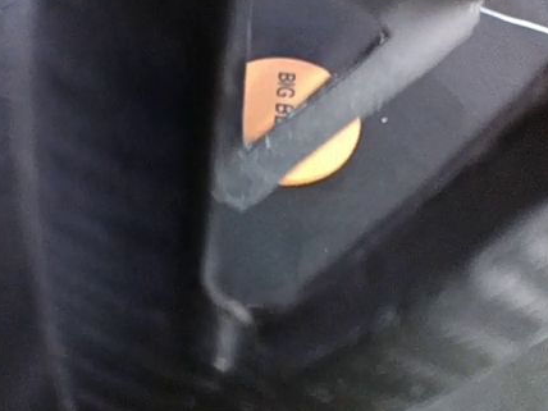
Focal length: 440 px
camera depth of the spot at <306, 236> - 11.8 centimetres.
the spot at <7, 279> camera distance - 10.8 centimetres.
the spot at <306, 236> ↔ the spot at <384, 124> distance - 4.7 centimetres.
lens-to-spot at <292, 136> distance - 9.2 centimetres.
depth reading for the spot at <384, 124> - 13.7 centimetres.
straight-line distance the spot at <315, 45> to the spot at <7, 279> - 13.0 centimetres.
